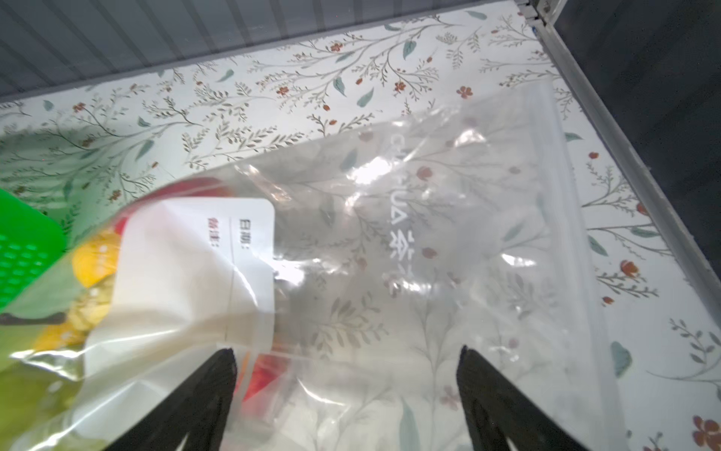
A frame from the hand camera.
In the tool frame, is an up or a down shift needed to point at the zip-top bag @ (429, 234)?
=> down
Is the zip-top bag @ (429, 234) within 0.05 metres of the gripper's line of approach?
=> no
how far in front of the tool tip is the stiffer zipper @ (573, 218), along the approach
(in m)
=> about 0.123 metres
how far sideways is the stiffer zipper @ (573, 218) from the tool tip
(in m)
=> right 0.190 metres
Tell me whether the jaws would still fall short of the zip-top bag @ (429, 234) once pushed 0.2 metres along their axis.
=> no
